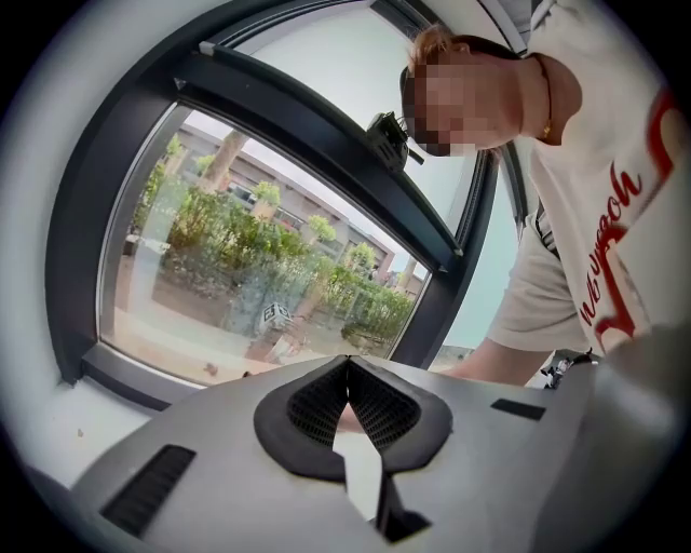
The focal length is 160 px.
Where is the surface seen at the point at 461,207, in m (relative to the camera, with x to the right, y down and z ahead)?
(0.419, -0.239, 0.503)

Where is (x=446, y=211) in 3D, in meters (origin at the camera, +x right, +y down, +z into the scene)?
(0.361, -0.226, 0.520)

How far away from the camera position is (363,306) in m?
0.489

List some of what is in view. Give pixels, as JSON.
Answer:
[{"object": "glass", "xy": [248, 270]}]

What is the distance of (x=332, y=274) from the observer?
422 millimetres

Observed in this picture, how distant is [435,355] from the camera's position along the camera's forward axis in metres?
0.481

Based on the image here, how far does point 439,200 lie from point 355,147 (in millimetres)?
378

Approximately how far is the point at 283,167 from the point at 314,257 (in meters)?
0.214

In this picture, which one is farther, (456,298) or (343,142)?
(456,298)

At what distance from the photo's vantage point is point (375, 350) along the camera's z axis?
0.563 metres

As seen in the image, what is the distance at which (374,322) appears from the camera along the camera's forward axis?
0.524 metres

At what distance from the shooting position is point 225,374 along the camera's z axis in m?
0.430

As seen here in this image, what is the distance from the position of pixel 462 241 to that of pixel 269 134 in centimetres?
60.0

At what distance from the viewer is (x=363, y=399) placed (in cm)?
8.7

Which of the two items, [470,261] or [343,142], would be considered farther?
[470,261]

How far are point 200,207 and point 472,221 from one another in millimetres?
780

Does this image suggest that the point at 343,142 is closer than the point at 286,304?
Yes

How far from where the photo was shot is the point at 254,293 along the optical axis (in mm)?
363
